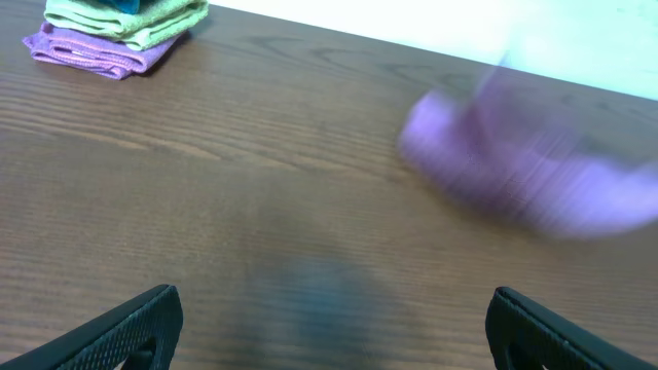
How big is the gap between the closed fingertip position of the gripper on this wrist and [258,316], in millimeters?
145

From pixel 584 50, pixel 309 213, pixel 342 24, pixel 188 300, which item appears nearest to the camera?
pixel 188 300

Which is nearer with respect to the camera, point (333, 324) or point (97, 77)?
point (333, 324)

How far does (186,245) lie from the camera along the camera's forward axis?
0.244 metres

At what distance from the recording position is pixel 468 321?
0.251 metres

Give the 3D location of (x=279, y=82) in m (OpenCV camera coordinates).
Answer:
(-0.066, -0.129, 0.420)

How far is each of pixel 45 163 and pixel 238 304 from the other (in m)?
0.197

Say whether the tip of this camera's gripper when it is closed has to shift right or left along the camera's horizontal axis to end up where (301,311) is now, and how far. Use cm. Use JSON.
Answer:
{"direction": "left", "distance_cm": 2.0}

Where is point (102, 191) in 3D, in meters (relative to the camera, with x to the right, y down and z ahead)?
(-0.179, 0.005, 0.258)

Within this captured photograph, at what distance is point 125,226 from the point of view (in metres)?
0.243

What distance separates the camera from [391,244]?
0.285 metres

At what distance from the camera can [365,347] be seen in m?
0.222

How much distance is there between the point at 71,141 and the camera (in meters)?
0.285

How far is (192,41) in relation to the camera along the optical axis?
44.2cm

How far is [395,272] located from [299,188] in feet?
0.366

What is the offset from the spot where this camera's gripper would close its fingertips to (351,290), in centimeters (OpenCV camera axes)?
(1.5, 4.4, 15.3)

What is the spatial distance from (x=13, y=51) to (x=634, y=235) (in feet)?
2.289

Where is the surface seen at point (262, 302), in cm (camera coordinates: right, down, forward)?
(-4.7, 8.0, 22.8)

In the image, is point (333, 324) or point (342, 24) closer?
point (333, 324)

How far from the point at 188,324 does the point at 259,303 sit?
0.045 m

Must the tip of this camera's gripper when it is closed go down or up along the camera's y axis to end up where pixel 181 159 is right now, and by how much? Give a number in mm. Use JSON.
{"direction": "up", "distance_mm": 57}

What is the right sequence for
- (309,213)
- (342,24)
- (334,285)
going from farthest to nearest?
(342,24)
(309,213)
(334,285)

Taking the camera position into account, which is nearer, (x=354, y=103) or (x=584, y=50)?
(x=354, y=103)

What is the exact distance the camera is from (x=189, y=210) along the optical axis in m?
0.265

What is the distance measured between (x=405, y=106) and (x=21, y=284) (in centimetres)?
41.4

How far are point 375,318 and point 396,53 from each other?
455 millimetres

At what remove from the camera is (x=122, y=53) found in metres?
0.347
